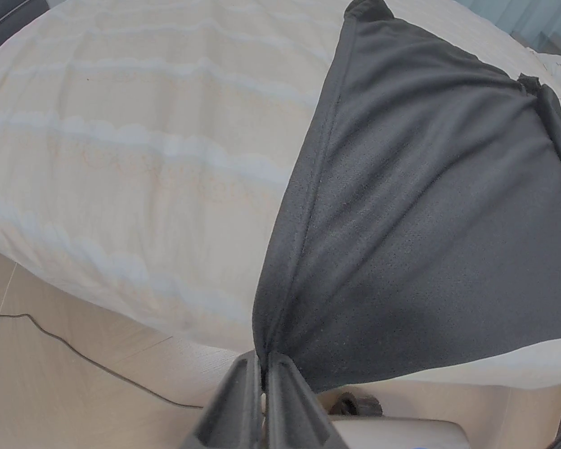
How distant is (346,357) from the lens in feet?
0.37

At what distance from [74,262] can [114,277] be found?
0.04 m

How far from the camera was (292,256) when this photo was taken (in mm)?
110

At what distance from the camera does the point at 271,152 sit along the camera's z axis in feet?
0.43

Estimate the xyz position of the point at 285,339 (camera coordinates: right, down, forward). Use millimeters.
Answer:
(3, 56, 107)

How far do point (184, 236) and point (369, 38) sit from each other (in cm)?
26.1

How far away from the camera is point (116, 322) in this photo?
437 mm

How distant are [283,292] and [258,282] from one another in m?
0.01

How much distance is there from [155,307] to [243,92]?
15.2cm

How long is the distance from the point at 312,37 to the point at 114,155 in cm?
21.5

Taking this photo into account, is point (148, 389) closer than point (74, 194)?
No

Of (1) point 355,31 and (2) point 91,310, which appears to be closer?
(1) point 355,31

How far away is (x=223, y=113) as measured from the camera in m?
0.14

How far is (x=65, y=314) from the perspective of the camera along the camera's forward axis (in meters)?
0.42

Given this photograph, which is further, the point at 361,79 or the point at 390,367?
the point at 361,79

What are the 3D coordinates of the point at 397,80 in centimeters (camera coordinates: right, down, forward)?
(9.8, -12.0, 16.7)

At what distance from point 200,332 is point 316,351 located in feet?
0.24

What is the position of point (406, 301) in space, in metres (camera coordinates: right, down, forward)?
(0.078, 0.047, 0.132)

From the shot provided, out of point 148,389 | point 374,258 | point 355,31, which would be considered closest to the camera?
point 374,258

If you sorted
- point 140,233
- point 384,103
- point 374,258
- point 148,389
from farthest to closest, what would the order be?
point 148,389
point 384,103
point 374,258
point 140,233

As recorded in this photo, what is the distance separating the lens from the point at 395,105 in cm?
15.5

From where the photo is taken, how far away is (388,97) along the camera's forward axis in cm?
15.4

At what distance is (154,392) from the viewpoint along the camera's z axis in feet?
1.29
